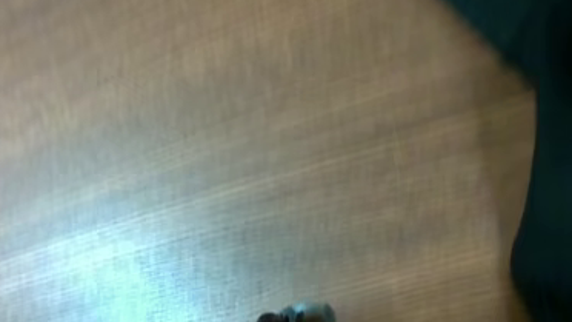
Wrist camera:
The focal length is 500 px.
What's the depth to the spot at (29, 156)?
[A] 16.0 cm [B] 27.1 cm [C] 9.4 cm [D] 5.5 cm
B

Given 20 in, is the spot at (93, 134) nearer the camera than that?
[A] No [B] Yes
B

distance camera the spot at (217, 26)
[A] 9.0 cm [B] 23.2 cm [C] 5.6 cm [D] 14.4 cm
B

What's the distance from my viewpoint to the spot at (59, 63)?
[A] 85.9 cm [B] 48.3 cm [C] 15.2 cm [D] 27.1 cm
D

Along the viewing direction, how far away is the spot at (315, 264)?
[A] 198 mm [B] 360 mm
A

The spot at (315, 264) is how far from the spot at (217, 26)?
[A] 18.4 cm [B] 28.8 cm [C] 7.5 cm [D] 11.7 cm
D

